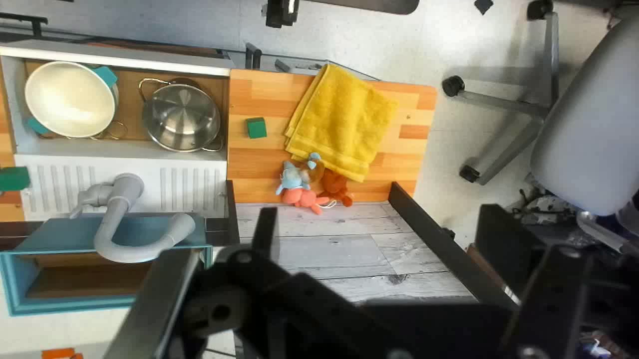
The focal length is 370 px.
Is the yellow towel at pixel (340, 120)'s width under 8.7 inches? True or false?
True
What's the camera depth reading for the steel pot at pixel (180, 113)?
I'd estimate 25.9 inches.
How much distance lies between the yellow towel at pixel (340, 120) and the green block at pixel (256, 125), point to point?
That's roughly 5.9 inches.
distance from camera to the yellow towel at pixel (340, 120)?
25.7 inches or so.
